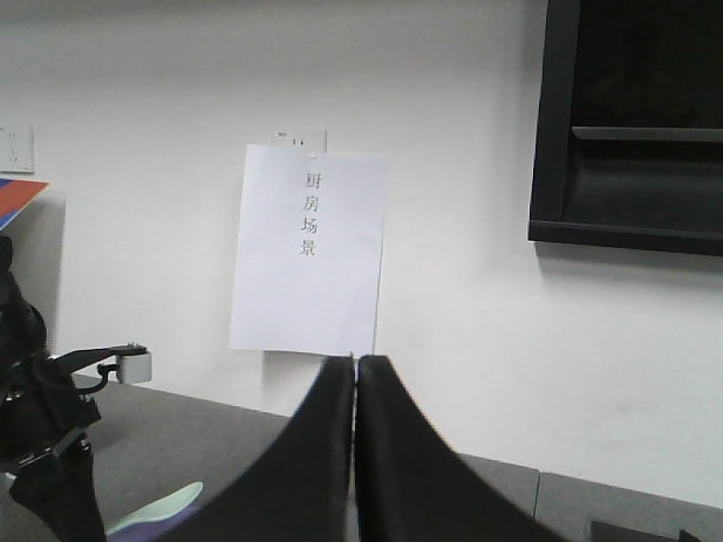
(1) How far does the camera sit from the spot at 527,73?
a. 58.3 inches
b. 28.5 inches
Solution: b
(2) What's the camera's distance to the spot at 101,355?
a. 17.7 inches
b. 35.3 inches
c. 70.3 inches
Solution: a
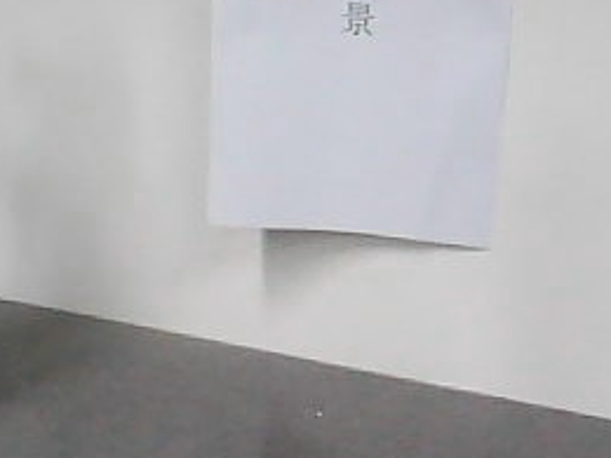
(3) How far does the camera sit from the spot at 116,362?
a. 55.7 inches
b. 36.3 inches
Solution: b
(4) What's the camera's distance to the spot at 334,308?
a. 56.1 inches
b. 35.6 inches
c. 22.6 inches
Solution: b
